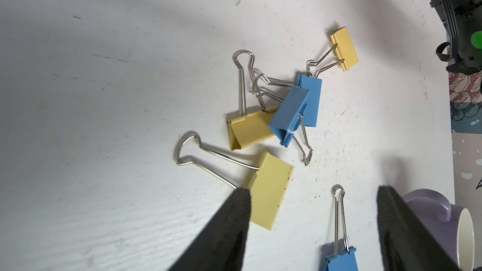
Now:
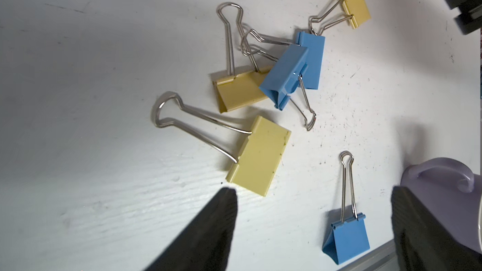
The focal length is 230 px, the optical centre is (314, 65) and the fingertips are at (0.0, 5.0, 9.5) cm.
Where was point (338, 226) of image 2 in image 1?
[332, 260]
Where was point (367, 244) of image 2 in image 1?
out of view
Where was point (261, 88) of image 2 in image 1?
[270, 126]
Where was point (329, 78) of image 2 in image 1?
[323, 116]
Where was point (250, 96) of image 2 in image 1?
[260, 134]
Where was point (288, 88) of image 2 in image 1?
[293, 126]
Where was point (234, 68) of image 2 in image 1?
[246, 108]
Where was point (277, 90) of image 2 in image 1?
[285, 129]
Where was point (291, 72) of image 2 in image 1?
[296, 112]
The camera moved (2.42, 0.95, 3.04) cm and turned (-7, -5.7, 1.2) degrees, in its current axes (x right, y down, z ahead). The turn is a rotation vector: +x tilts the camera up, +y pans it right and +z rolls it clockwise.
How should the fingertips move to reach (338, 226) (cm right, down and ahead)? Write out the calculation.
Match in image 1: (332, 260)
Lens distortion: small
Without the rotation = (332, 260) rotated by (7, 5.7, -1.2) degrees = (356, 218)
Disparity in x = 356 - 338 = 18 px
Pixels from centre = 356 - 314 = 42 px
Depth = (focal length · move right - pixels from centre · move ahead) / disparity = (230 · 2.42 - 42 · 3.04) / 18 = (556.6 - 127.68) / 18 = 428.92 / 18 = 23.8 cm
Right of the camera ≈ 2.5 cm
Down from the camera ≈ 15.7 cm
Offset = (right, down, depth) - fingertips = (2.5, 15.7, 23.8) - (0.0, 5.0, 9.5) = (2.5, 10.7, 14.3) cm
If I closed now, would that point be between the fingertips? no
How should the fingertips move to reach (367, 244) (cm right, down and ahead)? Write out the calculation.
Match in image 1: out of view, so can't triangulate
Estimated depth ≈ 25.9 cm
Right of the camera ≈ 6.0 cm
Down from the camera ≈ 18.9 cm
Offset = (right, down, depth) - fingertips = (6.0, 18.9, 25.9) - (0.0, 5.0, 9.5) = (6.0, 13.9, 16.4) cm
If I closed now, would that point be between the fingertips? no
